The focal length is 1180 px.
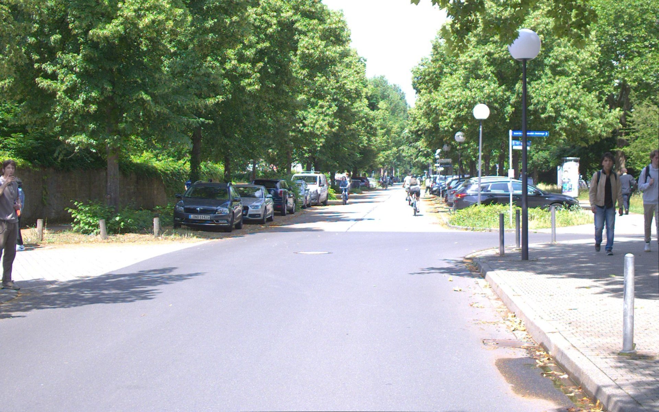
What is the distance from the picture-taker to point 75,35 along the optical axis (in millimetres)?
31114

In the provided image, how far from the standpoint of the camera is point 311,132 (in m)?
69.8

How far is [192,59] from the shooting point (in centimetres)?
3845

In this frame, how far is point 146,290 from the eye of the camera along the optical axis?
16.7 metres

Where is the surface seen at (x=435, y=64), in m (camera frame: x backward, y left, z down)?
(-51.02, -4.71, -5.91)

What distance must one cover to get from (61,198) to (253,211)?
7.15 metres

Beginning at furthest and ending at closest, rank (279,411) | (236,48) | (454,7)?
(236,48), (454,7), (279,411)

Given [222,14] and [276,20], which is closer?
[222,14]

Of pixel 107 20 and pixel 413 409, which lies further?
pixel 107 20

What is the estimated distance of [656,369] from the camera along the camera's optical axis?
8.86 metres

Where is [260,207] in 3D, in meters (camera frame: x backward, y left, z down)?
(-42.41, 2.40, 0.21)

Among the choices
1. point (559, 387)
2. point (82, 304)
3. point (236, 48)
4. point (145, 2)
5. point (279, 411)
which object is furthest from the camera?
point (236, 48)

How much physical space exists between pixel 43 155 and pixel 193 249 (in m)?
12.9

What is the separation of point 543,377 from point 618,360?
0.61 meters

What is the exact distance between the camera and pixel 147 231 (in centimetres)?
3176

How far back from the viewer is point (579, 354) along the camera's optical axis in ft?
31.9

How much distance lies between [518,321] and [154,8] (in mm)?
17367

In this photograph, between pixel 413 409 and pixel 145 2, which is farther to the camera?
pixel 145 2

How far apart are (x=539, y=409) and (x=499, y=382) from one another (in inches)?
45.2

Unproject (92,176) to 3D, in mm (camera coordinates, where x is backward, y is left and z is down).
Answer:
(-41744, 8329, -906)

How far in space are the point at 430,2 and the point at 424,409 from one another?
30.4 ft

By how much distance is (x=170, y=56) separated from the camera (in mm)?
33312

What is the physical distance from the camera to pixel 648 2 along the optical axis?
221ft
